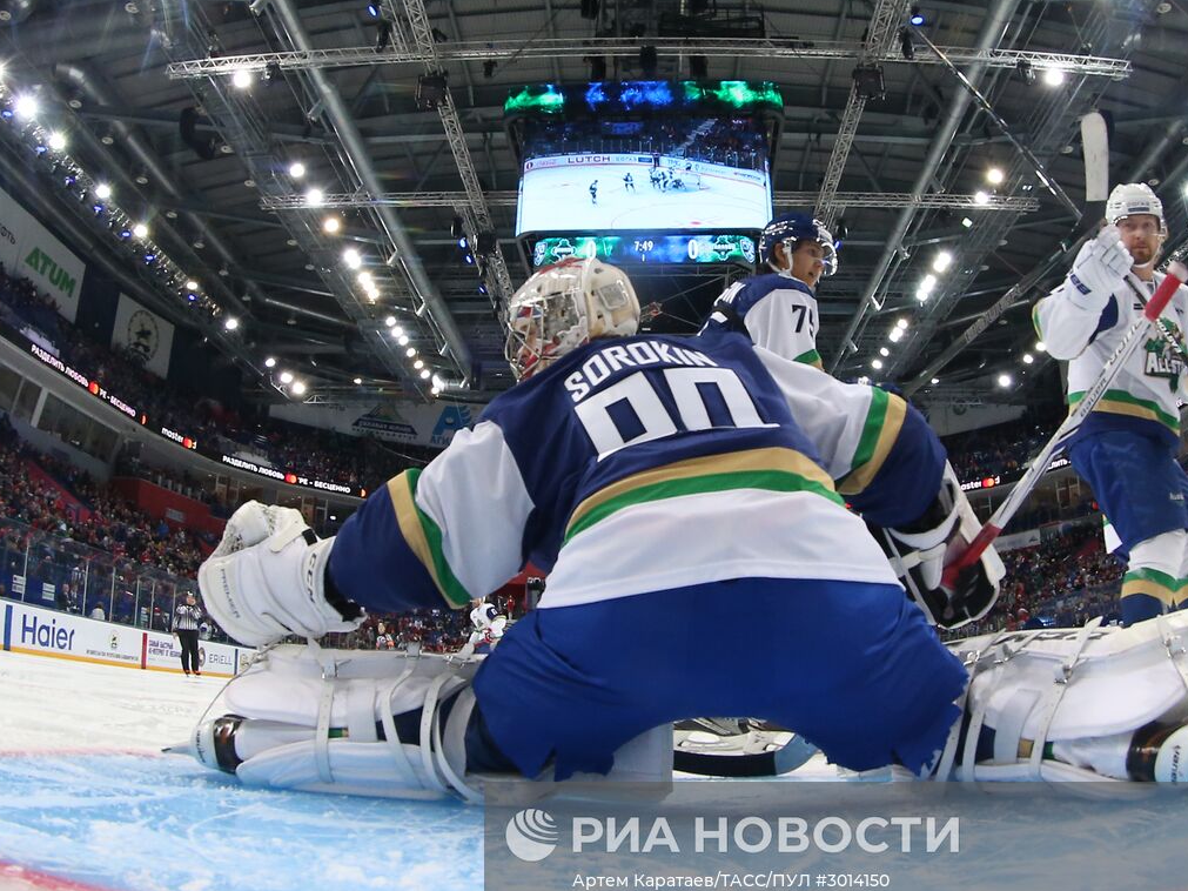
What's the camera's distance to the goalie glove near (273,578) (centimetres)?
206.6 cm
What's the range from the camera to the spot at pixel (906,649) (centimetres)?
166.3 cm
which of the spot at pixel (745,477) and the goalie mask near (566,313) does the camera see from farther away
The goalie mask near (566,313)
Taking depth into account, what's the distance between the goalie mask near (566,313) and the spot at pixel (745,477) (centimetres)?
50.7 cm
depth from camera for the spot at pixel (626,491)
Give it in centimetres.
167.0 cm
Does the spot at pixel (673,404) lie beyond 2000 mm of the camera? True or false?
False
